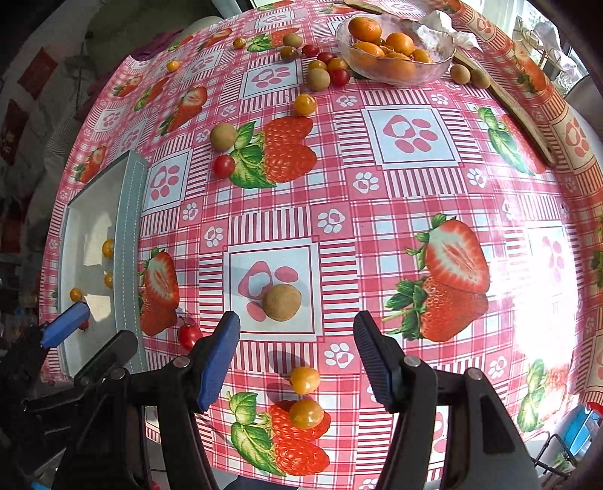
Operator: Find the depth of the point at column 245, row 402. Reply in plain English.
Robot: That's 155 millimeters.
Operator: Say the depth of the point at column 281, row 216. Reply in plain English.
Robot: Somewhere near 175 millimeters.
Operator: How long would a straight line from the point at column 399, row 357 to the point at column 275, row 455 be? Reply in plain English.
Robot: The distance is about 150 millimeters.
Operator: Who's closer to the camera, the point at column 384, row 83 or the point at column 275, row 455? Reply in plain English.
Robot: The point at column 275, row 455, by the look of it.
